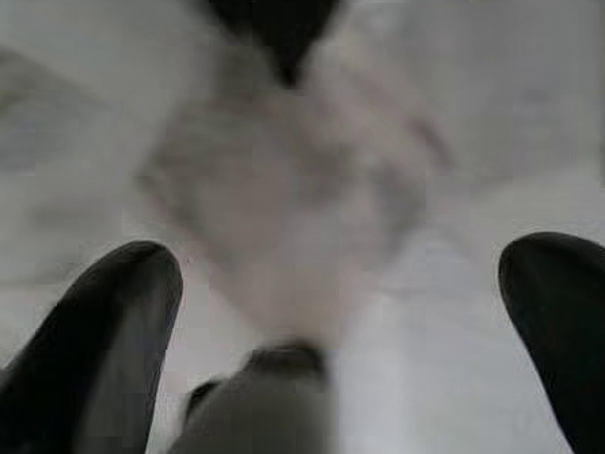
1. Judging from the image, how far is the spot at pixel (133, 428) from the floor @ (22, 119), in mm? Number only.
800
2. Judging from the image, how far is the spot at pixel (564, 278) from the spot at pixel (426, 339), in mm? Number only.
515
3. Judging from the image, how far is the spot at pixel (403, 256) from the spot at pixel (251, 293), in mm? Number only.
168
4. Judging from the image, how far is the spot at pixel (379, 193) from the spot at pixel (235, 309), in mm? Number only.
202
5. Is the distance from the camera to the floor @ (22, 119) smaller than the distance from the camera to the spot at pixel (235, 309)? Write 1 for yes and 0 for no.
0
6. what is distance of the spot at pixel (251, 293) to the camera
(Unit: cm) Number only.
60.3
